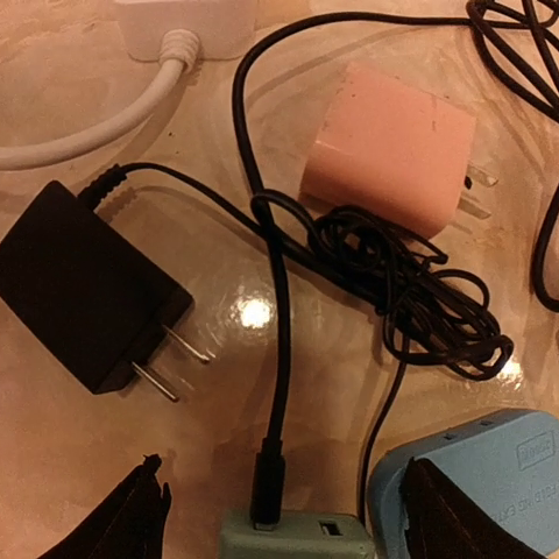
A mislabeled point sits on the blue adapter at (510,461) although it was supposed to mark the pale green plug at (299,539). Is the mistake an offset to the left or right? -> right
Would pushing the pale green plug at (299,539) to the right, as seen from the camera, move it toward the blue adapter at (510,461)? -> yes
